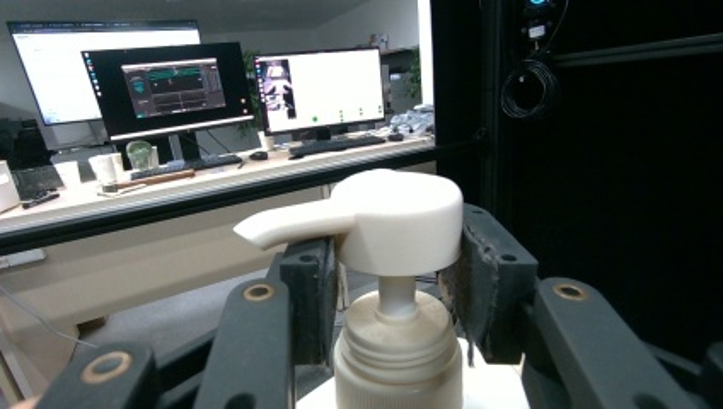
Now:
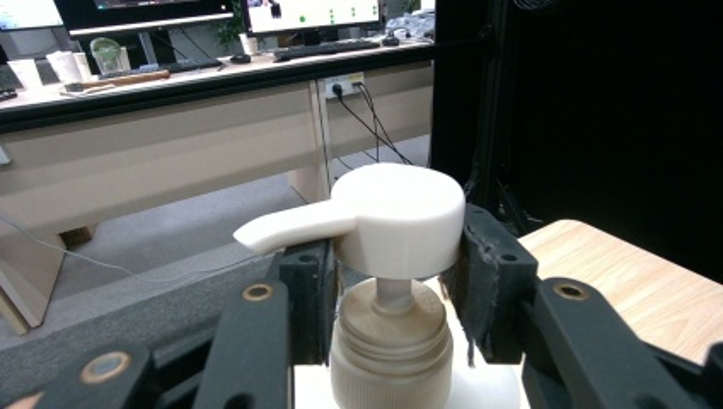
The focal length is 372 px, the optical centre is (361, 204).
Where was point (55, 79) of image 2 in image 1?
[93, 177]
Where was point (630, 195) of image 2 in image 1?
[632, 284]
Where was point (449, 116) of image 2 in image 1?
hidden
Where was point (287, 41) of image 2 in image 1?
[301, 136]
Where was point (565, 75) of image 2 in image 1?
[556, 172]
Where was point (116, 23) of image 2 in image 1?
[151, 127]
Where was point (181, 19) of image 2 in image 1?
[207, 122]
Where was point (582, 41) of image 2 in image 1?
[568, 144]
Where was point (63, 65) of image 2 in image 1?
[102, 167]
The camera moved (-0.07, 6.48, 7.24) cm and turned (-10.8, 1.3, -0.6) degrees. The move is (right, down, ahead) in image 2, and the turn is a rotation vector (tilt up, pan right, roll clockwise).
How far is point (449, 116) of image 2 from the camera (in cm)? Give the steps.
In image 1: hidden, so can't triangulate
Depth ≈ 132.6 cm
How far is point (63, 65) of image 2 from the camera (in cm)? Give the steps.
In image 1: (102, 167)
Lens distortion: small
Corrected for the turn = (102, 167) rotated by (10.8, -1.3, 0.6) degrees = (80, 90)
Shift in y = 90 - 65 = 25 px
Pixels from centre = 90 - 204 = -114 px
Depth = (focal length × move down - pixels from centre × move ahead) / shift = (372 × 6.48 - (-114) × 7.24) / 25 = (2410.56 - (-825.36)) / 25 = 3235.92 / 25 = 129.4 cm
